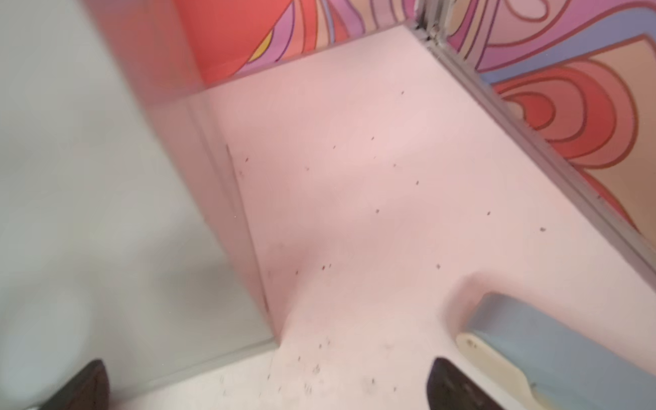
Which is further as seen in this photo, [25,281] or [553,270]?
[553,270]

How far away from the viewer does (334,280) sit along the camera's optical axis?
0.999ft

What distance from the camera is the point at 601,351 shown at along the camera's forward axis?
22.6 centimetres

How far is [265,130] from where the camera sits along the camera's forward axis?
0.402 metres

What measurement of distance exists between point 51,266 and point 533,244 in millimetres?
339

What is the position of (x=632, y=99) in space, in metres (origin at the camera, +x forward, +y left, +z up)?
(0.337, -0.249, 0.085)

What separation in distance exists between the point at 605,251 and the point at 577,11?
8.01 inches

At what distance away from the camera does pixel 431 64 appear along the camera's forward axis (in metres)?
0.447

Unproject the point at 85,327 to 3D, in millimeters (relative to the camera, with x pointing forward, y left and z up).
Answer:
(147, 117, -56)

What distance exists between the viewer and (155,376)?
236mm

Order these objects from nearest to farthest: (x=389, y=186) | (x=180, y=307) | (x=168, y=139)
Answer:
(x=168, y=139), (x=180, y=307), (x=389, y=186)

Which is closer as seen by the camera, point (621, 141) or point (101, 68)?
point (101, 68)

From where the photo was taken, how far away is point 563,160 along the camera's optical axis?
42.2 cm

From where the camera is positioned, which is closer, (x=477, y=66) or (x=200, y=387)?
(x=200, y=387)

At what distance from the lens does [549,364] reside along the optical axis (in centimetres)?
22.5

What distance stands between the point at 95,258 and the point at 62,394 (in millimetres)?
52

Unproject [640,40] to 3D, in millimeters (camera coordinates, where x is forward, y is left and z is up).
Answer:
(316, -241, 124)

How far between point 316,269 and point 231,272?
6.24 inches

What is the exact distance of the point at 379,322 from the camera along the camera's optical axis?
0.287m

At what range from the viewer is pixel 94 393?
3.07 inches

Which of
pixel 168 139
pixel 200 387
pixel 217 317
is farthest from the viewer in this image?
pixel 200 387

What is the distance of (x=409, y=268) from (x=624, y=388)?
0.434 feet

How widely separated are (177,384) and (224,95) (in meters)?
0.332
